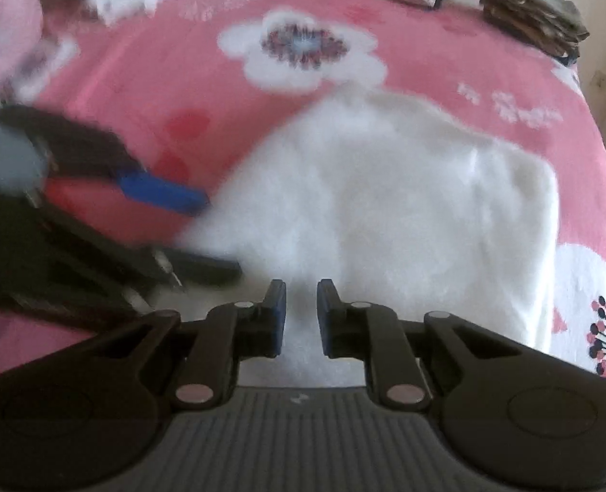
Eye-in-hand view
(1) closer to camera: the spot at (x=157, y=173) or the spot at (x=207, y=276)? Answer in a sentence.
Solution: The spot at (x=207, y=276) is nearer.
(2) closer to camera: the spot at (x=276, y=72) or the spot at (x=146, y=102)? Answer in a sentence.
Solution: The spot at (x=146, y=102) is nearer.
(3) closer to camera: the spot at (x=223, y=260) or the spot at (x=428, y=191)? Answer in a sentence.
Solution: The spot at (x=223, y=260) is nearer.
(4) What's the distance to the spot at (x=551, y=336) from the camera position? In millimetres, please. Tell me briefly.
Solution: 215 mm or so.
(5) Next, the distance between the spot at (x=207, y=276) and the spot at (x=223, y=260). In millimetres, please. Answer in a sentence.
Solution: I get 13 mm.
(6) Between the spot at (x=157, y=173) and the spot at (x=276, y=72), what's the distance? In millimetres, please. Tell me briefly.
Solution: Somewhere around 208 mm.
